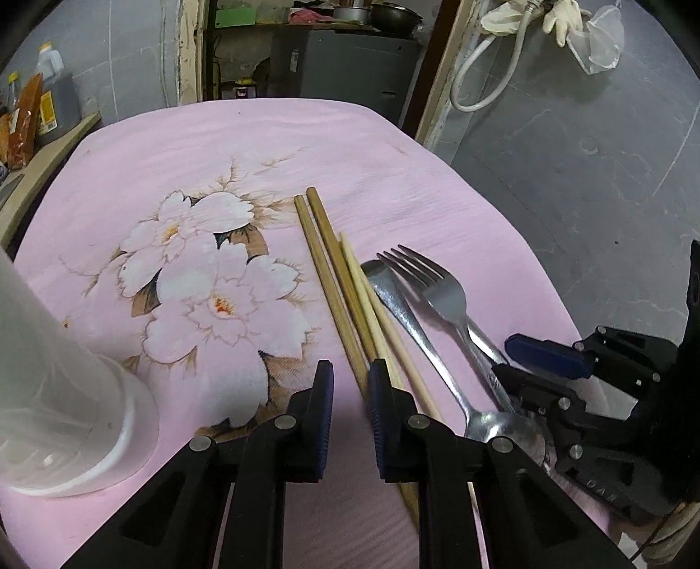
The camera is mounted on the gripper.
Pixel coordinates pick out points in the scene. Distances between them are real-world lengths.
Operator: What distance is there between pixel (221, 77) and pixel (383, 444)? No need to be exact.
Robot: Around 192cm
Operator: Depth to pixel (221, 77), please. No need to be exact.
Robot: Around 121cm
Operator: distance camera pixel (111, 309)
No need to be exact.
Robot: Around 12cm
Operator: How far from the camera would you say pixel (473, 110) is? No need to be exact.
Robot: Around 64cm
